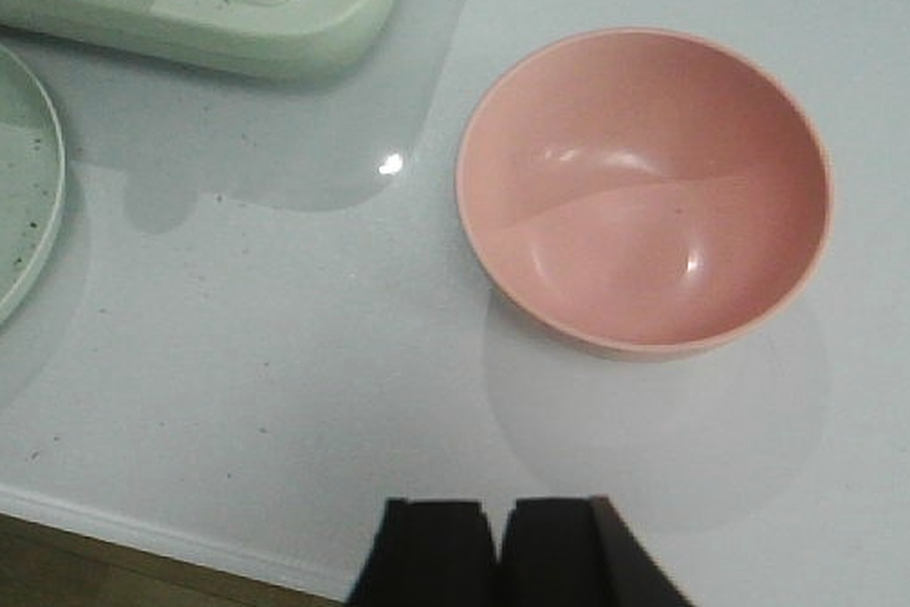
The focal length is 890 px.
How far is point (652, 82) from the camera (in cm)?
35.9
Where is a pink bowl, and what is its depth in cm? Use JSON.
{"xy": [641, 177], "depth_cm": 37.3}
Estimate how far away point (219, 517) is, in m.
0.330
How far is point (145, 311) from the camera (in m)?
0.361
